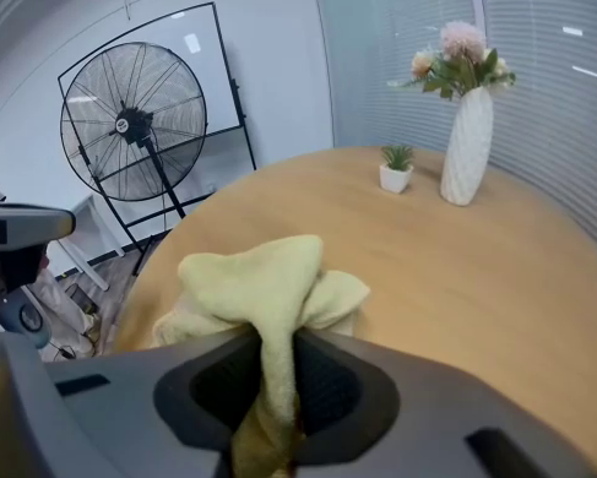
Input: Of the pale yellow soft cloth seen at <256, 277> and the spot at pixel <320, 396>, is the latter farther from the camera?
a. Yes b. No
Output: b
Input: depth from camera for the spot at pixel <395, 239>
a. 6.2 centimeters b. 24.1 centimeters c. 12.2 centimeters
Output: b
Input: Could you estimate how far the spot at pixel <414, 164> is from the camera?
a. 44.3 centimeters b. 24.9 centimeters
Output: a
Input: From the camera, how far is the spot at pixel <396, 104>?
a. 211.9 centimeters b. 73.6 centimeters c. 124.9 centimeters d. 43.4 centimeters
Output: b
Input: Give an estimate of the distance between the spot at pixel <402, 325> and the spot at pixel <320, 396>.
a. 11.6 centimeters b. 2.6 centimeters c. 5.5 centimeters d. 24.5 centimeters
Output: a
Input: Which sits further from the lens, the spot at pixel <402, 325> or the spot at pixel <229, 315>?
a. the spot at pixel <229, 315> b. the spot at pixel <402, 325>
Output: b
